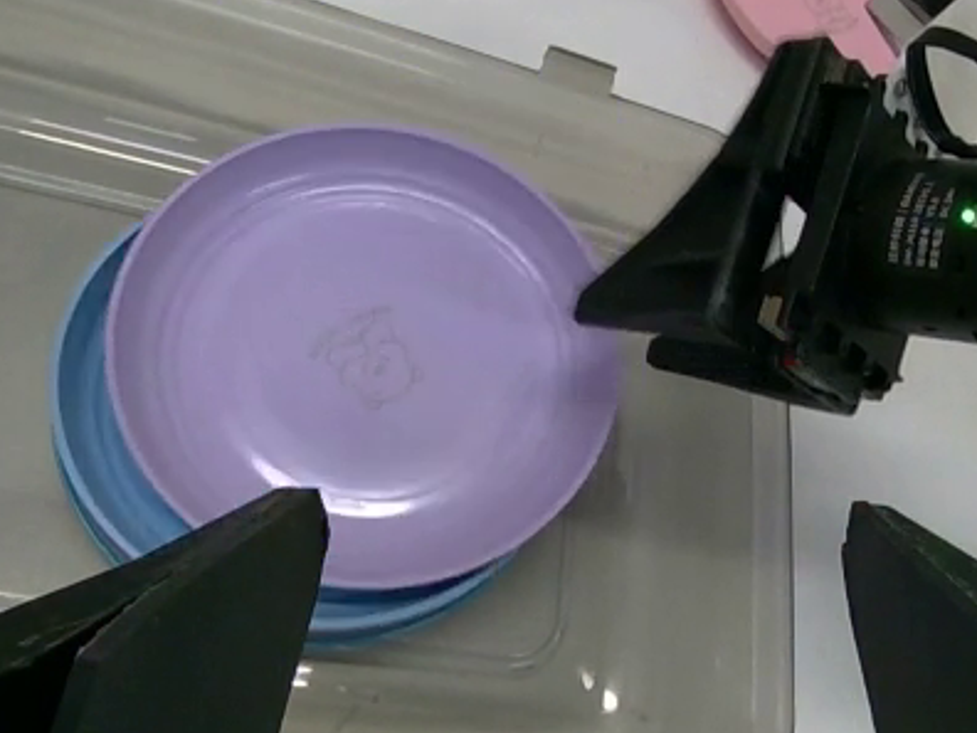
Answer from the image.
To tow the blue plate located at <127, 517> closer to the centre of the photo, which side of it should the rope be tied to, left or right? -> right
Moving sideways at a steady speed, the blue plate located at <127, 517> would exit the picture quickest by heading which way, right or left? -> left
